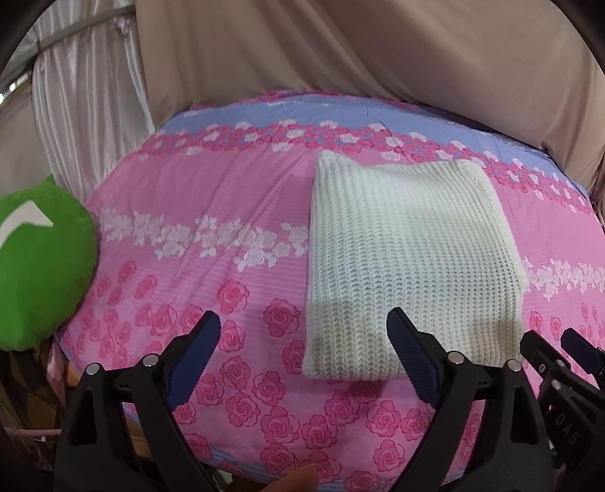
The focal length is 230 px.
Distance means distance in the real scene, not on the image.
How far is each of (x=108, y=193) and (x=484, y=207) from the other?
670 millimetres

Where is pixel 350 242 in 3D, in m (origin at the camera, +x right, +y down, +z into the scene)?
(0.041, -0.004, 0.193)

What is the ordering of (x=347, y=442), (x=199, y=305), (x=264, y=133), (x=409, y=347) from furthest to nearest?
(x=264, y=133), (x=199, y=305), (x=347, y=442), (x=409, y=347)

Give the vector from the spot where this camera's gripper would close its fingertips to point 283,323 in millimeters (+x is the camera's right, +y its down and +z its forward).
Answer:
(-17, 39, 87)

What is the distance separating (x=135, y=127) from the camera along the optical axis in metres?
0.492

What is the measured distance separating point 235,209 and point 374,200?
7.32 inches

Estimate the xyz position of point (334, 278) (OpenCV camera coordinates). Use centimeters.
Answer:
(2.6, 2.5, 18.2)

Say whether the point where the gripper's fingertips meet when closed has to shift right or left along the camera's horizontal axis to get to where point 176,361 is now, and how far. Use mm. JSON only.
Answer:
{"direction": "left", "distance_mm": 45}

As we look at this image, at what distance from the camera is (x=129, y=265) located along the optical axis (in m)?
0.266

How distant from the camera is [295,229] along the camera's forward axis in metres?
0.283

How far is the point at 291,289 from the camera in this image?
0.238 meters

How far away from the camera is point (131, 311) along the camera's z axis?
226mm

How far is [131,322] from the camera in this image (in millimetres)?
218

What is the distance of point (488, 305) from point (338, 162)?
0.744ft

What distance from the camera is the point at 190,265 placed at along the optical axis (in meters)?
0.259

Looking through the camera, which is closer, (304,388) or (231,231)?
(304,388)

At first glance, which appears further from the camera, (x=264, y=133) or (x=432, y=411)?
(x=264, y=133)

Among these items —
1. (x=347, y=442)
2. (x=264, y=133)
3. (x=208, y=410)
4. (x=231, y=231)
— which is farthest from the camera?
(x=264, y=133)

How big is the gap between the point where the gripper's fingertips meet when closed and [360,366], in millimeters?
71

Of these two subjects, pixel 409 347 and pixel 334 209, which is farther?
pixel 334 209

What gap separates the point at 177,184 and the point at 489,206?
0.463m

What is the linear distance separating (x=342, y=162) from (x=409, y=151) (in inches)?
8.19

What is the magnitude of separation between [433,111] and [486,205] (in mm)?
505

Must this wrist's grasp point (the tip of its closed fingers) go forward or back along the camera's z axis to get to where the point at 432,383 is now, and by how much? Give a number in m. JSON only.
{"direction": "back", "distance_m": 0.072}

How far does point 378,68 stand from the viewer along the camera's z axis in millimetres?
461

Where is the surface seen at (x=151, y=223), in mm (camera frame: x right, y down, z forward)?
(-237, -37, 310)

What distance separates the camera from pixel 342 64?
0.480 m
